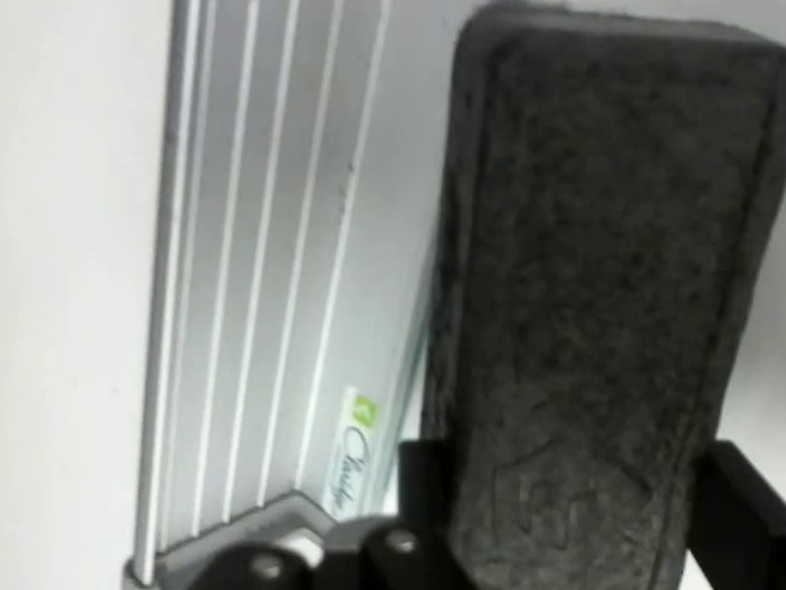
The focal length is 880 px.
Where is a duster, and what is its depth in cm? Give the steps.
Pixel: (600, 325)
Edge pixels: (430, 323), (734, 363)
Size in the image = √((734 - 430)² + (363 - 323)²) = 307 px
Actual size ≈ 5.0 cm
Depth = focal length · actual size / size in the image = 880 · 5.0 / 307 = 14.3 cm
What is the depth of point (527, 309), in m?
0.140
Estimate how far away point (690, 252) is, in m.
0.138
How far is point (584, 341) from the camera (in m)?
0.143
